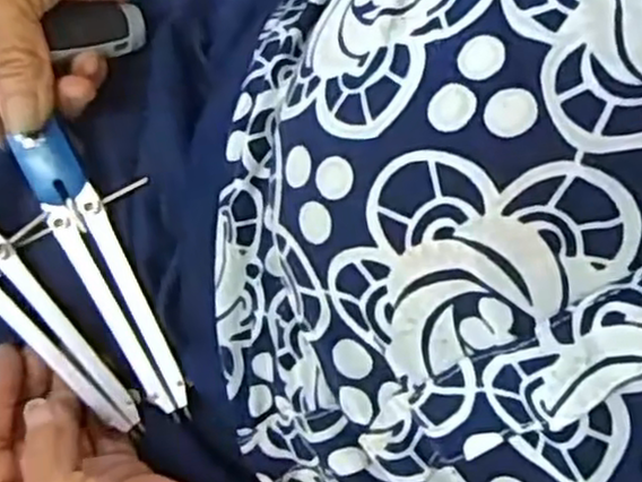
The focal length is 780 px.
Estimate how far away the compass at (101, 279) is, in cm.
30.9
